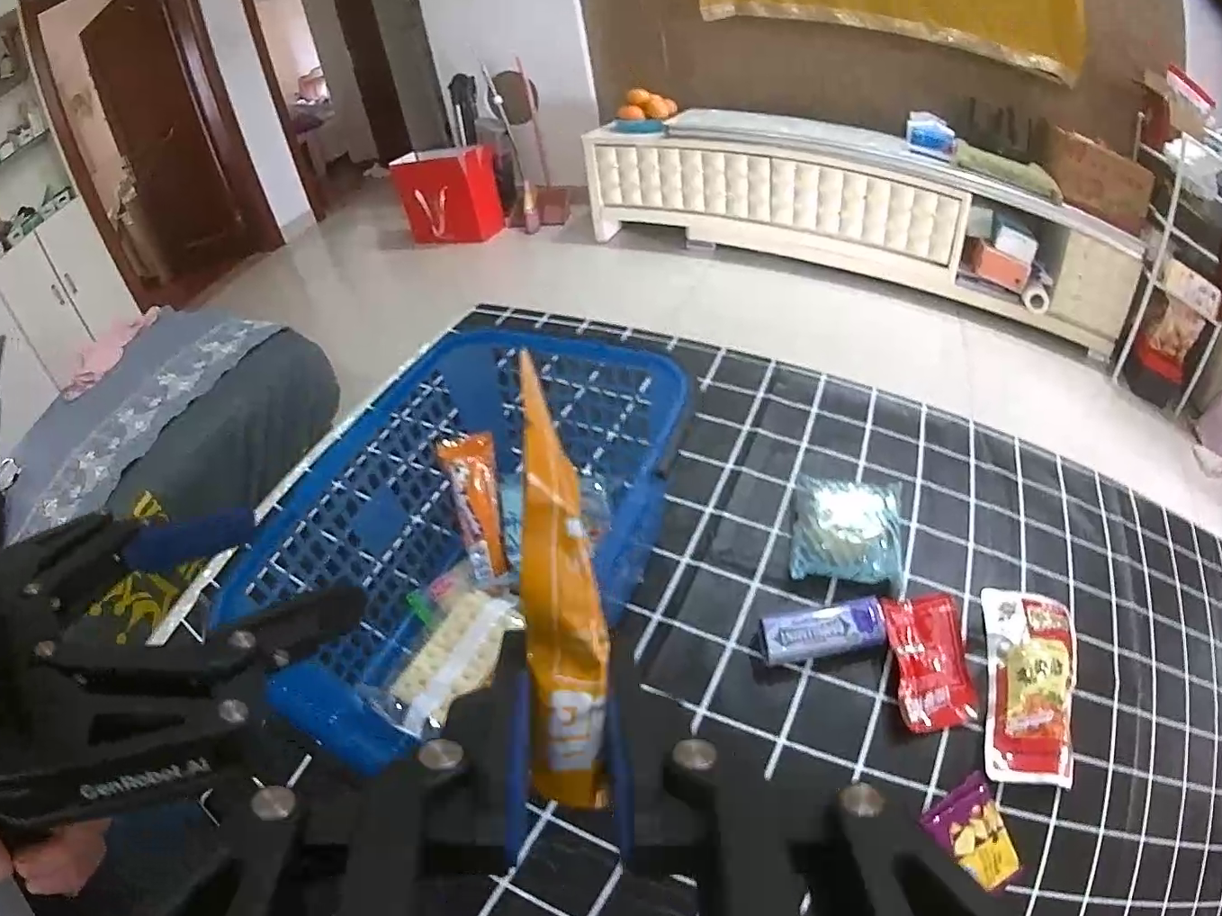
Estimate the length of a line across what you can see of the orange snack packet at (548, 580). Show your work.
Actual size ≈ 1.4 cm
Opposite edges: (520, 582), (594, 577)
Size in pixels = √((594 − 520)² + (582 − 577)²) = 74 px
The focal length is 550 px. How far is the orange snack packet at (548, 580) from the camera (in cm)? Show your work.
Depth = focal length × actual size ÷ size in pixels = 550 × 1.4 ÷ 74 = 10.4 cm
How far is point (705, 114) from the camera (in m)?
1.36
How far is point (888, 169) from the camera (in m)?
1.05
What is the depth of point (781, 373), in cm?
47.6
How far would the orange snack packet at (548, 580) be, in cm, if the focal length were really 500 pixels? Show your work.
Depth = focal length × actual size ÷ size in pixels = 500 × 1.4 ÷ 74 = 9.5 cm
